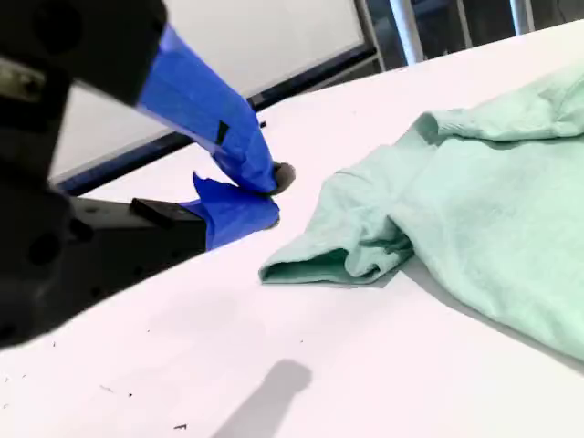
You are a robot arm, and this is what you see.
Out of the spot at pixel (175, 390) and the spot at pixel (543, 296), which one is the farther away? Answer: spot at pixel (175, 390)
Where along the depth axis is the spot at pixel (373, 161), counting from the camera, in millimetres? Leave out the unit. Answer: 259
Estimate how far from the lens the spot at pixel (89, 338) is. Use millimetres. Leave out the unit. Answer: 223
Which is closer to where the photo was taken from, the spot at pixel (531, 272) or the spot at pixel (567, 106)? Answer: spot at pixel (531, 272)
